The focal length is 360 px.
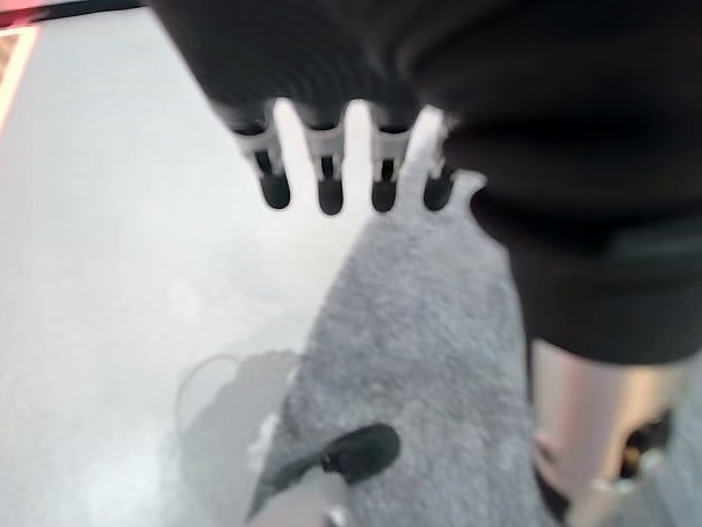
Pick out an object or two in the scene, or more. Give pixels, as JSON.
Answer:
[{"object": "pale floor", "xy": [105, 279]}, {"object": "grey carpet", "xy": [418, 373]}]

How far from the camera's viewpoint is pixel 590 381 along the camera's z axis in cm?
4.8

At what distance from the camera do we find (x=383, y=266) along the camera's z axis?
2.223 feet

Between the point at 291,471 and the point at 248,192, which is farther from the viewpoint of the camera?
the point at 248,192

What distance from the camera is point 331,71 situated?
0.067 m

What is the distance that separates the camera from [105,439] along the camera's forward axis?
550 millimetres

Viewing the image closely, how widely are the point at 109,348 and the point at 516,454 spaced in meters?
0.690

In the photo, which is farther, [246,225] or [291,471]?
[246,225]

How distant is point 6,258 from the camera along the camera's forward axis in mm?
656

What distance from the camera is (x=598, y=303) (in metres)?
0.041

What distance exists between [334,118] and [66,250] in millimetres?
768

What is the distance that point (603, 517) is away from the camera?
0.057 meters

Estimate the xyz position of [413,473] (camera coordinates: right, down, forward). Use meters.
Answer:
(0.097, 0.327, 0.539)

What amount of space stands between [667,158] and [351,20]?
4.2 centimetres

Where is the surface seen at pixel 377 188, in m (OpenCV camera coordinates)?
(0.012, -0.033, 0.165)

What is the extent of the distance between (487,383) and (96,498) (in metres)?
0.635

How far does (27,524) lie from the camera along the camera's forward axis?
50.3cm
